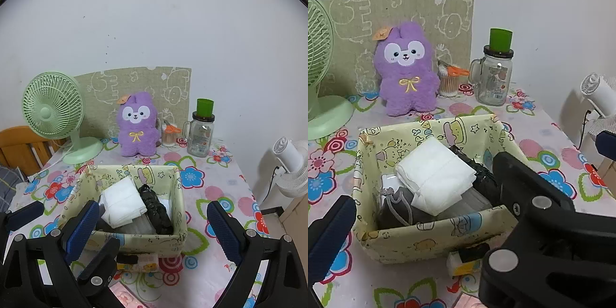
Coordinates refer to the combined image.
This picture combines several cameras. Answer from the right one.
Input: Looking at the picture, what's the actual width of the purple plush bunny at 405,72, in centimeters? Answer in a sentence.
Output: Edge to edge, the purple plush bunny at 405,72 spans 12.4 centimeters.
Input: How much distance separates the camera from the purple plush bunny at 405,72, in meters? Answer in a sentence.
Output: From where the picture was taken, the purple plush bunny at 405,72 is about 0.425 meters away.
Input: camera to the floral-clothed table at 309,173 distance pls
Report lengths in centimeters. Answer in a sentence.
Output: The range from the camera to the floral-clothed table at 309,173 is 32.6 centimeters.
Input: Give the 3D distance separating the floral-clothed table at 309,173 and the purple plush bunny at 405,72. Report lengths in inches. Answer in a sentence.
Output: Going straight from the floral-clothed table at 309,173 to the purple plush bunny at 405,72 covers 11.2 inches.
